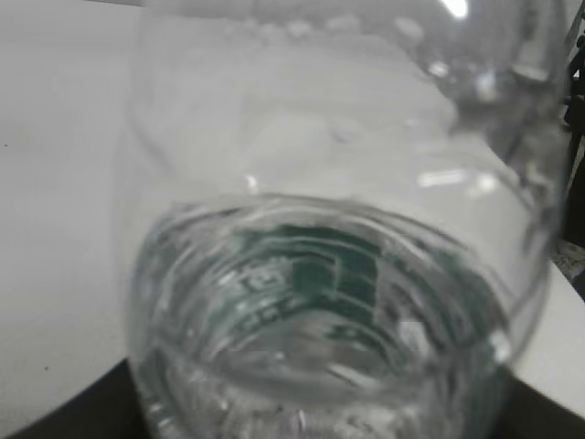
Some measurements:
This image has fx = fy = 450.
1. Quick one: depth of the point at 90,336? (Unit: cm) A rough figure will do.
18
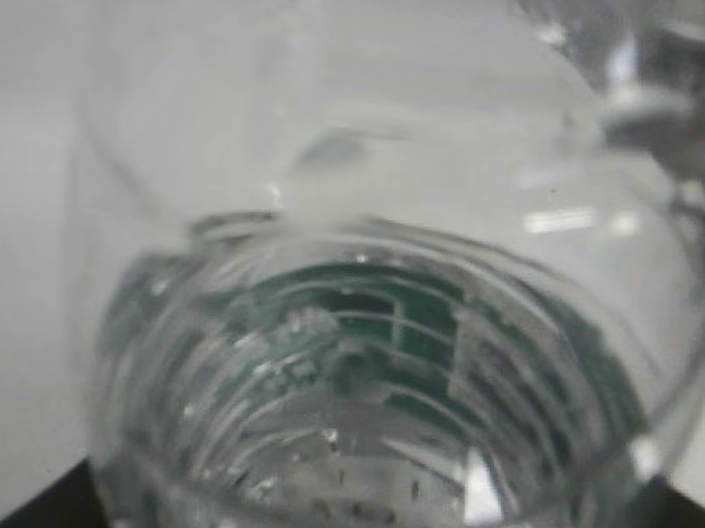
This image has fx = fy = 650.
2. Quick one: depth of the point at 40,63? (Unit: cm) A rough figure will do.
32
